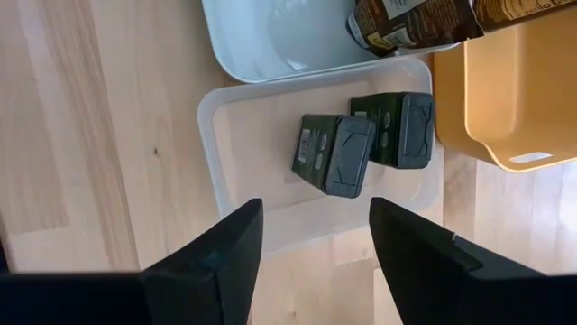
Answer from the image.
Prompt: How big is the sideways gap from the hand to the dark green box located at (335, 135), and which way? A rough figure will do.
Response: 0.02 metres right

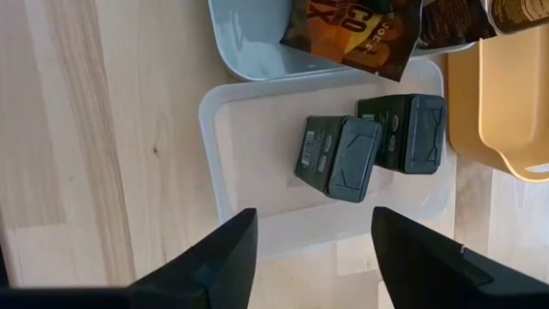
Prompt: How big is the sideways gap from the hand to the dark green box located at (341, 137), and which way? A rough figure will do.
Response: 0.03 metres right

